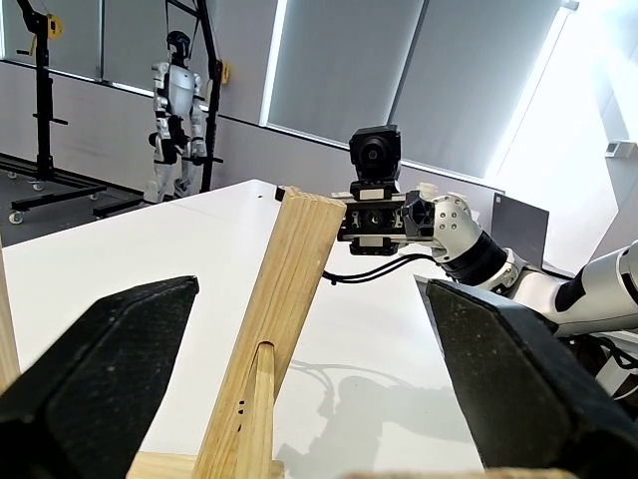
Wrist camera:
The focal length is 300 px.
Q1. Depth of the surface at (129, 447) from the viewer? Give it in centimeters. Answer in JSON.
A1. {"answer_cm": 6.4}

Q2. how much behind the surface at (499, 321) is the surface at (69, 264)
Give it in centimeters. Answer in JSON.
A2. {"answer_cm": 37.8}

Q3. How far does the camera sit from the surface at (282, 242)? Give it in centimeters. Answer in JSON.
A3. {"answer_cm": 14.3}

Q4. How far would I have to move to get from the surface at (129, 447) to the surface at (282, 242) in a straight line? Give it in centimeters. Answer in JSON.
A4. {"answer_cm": 9.6}

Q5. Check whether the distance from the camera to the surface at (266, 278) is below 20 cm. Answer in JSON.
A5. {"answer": true}

